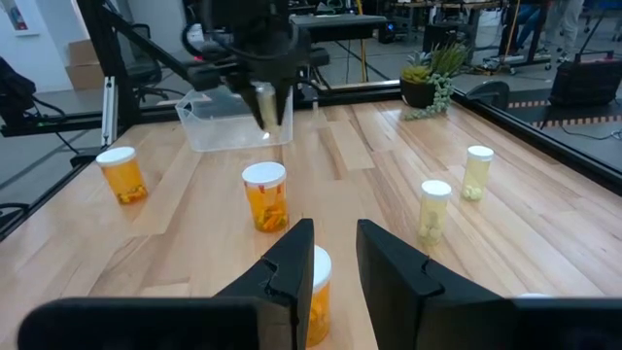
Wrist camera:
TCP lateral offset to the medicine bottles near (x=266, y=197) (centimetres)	left by 5.6
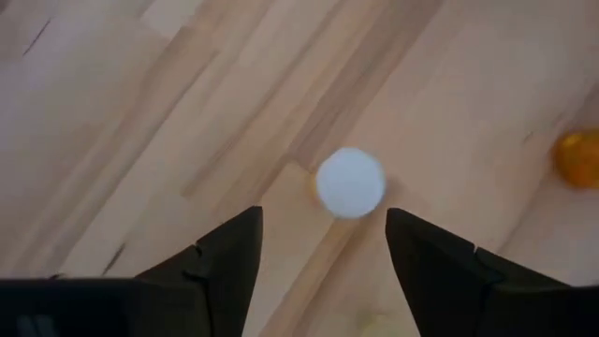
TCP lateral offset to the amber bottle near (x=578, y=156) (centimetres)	right by 14.9
